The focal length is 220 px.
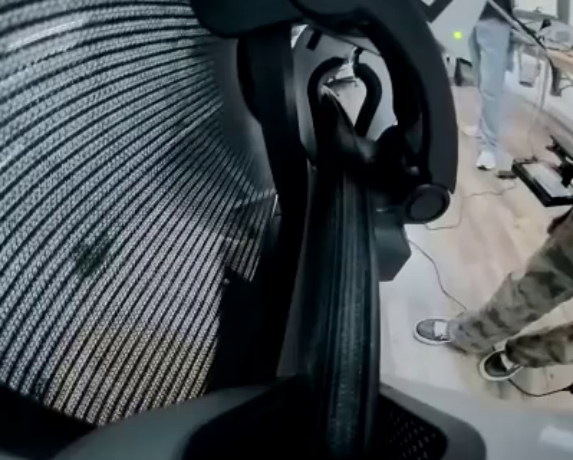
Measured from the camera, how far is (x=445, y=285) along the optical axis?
2.510ft

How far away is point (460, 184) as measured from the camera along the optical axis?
3.443 feet

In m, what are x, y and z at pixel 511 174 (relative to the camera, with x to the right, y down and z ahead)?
(1.345, -0.422, 0.909)

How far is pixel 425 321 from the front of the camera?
28.03 inches

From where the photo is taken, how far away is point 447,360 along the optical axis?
581mm

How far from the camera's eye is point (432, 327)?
684 mm

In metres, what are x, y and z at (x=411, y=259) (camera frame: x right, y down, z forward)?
(0.598, 0.128, 0.924)

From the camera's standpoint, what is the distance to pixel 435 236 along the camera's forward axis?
0.933 m

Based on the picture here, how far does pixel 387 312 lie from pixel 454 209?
0.704m

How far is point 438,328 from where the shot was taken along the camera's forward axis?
670mm

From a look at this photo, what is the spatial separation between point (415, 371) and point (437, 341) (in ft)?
0.496

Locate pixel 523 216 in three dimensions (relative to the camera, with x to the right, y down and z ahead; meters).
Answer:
(1.220, -0.139, 0.742)

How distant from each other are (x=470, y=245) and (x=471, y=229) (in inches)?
4.09

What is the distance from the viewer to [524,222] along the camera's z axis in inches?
28.43

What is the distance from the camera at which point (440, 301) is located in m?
0.738

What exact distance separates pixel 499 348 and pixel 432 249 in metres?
0.546

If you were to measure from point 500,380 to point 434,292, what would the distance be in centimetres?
45.4

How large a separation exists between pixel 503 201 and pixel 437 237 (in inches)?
19.27
